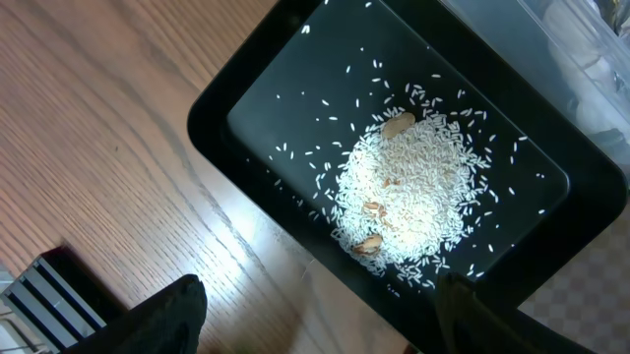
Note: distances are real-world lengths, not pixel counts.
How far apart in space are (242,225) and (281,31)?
0.535 feet

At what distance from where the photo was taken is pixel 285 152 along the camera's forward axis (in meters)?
0.266

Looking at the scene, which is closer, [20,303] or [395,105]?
[395,105]

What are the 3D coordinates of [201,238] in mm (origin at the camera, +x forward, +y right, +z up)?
(285, -104, -54)

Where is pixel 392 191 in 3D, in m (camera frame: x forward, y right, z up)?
(0.260, 0.061, -0.011)

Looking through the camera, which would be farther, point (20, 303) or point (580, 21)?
point (20, 303)

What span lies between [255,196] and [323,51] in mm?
127

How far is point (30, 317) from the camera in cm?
28.6

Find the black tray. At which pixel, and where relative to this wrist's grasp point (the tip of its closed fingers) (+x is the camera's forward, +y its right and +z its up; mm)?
(296, 89), offset (165, -16, 105)

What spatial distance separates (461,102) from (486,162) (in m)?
0.052

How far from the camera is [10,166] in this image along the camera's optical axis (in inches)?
11.40

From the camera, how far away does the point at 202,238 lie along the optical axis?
0.935ft

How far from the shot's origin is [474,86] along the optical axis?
24.8 cm

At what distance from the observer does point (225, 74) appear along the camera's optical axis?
0.738 ft

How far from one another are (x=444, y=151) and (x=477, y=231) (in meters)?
0.072

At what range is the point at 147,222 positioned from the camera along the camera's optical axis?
287mm

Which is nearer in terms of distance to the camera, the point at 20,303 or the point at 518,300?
the point at 518,300

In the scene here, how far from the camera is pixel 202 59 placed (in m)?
0.266
